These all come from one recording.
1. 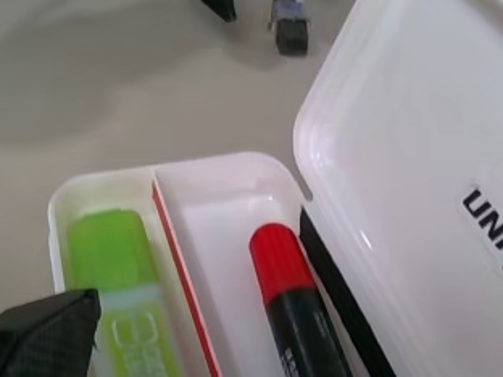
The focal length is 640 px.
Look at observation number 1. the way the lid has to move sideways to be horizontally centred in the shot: right.
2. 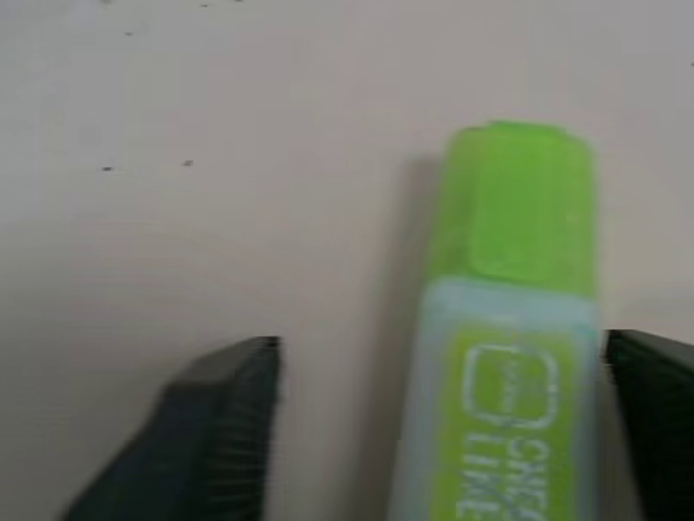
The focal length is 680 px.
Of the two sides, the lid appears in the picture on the right.
